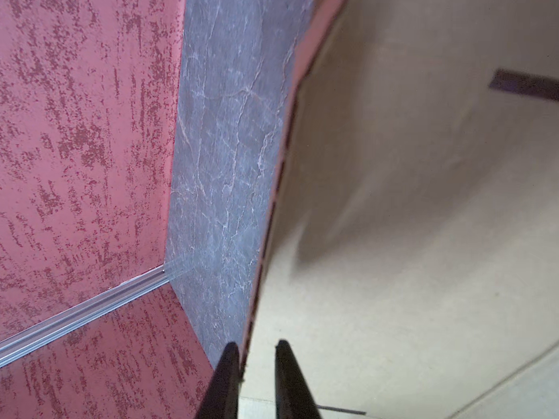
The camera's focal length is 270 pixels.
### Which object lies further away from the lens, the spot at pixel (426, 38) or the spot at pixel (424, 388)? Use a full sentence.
Looking at the spot at pixel (426, 38) and the spot at pixel (424, 388), the one further back is the spot at pixel (424, 388).

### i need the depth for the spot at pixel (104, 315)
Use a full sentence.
From where the picture was taken, the spot at pixel (104, 315) is about 61.7 cm away.

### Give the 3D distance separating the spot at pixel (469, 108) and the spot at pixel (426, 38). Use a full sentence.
A straight line from the spot at pixel (469, 108) to the spot at pixel (426, 38) would be 2.1 cm long.

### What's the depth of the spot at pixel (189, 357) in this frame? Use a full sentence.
The picture puts the spot at pixel (189, 357) at a depth of 63.5 cm.

